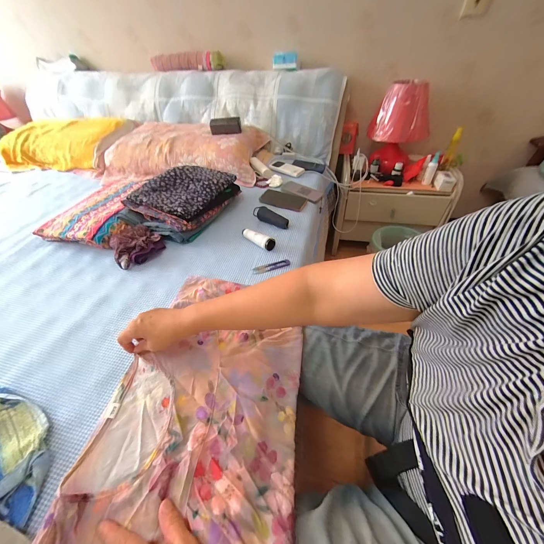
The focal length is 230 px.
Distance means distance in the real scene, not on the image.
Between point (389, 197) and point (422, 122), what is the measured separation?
335 millimetres

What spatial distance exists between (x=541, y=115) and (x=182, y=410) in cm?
195.5

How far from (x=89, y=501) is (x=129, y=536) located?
0.07 metres

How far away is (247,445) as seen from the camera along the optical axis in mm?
347

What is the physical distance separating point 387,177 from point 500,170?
0.72m

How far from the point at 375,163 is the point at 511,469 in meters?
1.21

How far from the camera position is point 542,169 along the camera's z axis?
1.00m

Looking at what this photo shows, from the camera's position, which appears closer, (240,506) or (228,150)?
(240,506)

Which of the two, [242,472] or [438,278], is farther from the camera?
[242,472]

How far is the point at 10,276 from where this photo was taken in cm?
59.1

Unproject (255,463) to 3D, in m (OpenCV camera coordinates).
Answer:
(-0.024, 0.274, 0.335)

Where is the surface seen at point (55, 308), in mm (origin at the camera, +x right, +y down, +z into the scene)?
(-483, 82, 521)

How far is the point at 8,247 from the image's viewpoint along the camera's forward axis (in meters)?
0.68

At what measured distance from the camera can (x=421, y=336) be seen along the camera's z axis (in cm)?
29.5

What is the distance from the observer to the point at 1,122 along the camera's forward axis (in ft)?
5.16

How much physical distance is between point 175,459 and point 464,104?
67.61 inches

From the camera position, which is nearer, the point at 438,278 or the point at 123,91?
the point at 438,278

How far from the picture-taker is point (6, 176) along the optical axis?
1076 millimetres

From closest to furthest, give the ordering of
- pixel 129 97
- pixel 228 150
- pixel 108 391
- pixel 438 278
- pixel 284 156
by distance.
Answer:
pixel 438 278 → pixel 108 391 → pixel 228 150 → pixel 284 156 → pixel 129 97

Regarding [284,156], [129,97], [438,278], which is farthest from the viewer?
[129,97]

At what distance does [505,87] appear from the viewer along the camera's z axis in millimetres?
1111

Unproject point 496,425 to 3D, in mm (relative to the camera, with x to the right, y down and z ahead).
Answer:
(196, 134, 204)

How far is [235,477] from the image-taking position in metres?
0.32
